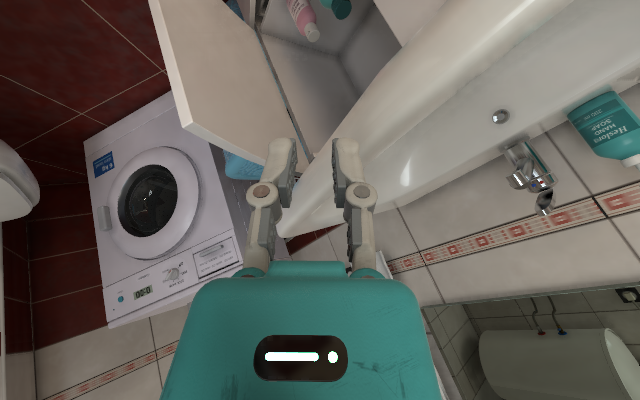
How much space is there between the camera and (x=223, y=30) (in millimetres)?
512

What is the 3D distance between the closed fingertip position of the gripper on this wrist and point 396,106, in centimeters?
10.6

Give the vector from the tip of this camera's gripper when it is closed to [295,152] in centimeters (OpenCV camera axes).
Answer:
(-1.0, -0.7, 0.5)

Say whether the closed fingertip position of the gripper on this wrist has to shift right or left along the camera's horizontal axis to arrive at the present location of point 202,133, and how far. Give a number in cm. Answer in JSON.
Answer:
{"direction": "left", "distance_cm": 14.0}

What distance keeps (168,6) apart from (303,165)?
0.334 metres

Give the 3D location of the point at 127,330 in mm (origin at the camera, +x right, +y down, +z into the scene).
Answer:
(-963, 653, 1200)

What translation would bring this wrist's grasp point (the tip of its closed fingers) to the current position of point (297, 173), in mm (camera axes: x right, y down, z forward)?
(-45, -39, 393)

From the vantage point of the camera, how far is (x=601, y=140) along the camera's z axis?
0.378 meters

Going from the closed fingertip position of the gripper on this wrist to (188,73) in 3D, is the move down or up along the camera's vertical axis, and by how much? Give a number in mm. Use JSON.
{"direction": "up", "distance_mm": 145}

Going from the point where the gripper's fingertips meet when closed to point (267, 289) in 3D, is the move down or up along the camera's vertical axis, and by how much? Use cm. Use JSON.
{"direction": "down", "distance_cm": 4.0}

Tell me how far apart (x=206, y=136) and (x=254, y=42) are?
1.617 ft

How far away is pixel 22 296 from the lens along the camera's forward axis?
1017mm

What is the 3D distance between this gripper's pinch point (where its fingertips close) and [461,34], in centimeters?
12.9

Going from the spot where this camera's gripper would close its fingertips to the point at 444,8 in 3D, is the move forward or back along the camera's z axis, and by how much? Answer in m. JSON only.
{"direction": "forward", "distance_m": 0.048}

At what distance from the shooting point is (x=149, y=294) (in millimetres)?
867

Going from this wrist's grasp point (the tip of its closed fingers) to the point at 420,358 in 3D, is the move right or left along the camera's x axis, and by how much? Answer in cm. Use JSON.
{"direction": "right", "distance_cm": 2.4}

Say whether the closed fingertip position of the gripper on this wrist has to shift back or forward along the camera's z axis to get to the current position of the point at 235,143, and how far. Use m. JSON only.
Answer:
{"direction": "forward", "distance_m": 0.225}

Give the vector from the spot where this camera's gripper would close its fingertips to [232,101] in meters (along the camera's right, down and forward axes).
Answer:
(-0.142, -0.146, 0.279)

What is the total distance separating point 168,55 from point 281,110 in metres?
0.307

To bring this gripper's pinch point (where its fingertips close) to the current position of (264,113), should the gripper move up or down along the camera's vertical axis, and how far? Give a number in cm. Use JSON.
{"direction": "up", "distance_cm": 16.2}
